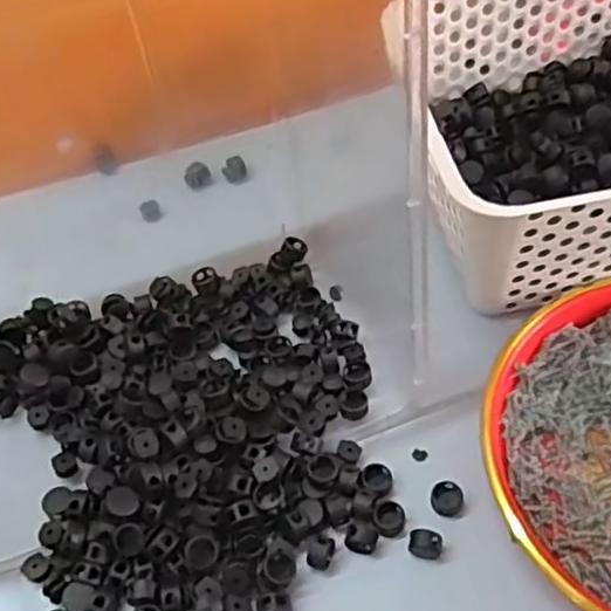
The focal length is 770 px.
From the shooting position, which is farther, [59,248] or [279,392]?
[59,248]

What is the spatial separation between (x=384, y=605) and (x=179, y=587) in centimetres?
10.3

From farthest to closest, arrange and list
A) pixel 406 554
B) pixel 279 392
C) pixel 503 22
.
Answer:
pixel 503 22, pixel 279 392, pixel 406 554

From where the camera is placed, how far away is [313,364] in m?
0.455

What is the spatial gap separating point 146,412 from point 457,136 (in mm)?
282

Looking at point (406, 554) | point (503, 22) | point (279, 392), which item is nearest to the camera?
point (406, 554)

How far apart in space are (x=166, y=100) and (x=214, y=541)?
1.139 ft

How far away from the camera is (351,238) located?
0.516 m

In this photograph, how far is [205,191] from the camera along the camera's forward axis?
58.3cm

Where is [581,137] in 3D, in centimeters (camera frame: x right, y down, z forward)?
(18.2, -11.1, 50.8)

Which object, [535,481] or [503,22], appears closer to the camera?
[535,481]

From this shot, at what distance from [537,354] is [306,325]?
0.465 feet

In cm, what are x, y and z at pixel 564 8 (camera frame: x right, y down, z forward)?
(17.8, -20.4, 53.4)

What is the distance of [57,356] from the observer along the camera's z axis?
1.512 ft

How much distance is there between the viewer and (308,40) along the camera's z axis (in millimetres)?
604

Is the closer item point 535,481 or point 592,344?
point 535,481

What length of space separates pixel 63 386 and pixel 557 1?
0.412 m

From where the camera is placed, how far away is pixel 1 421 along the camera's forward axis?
1.509ft

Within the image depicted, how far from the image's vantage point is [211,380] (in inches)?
17.86

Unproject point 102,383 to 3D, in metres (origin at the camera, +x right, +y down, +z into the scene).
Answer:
(-0.120, 0.046, 0.453)

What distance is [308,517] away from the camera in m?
0.399

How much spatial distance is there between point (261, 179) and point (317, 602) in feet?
1.033

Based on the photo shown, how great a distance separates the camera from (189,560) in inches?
15.06
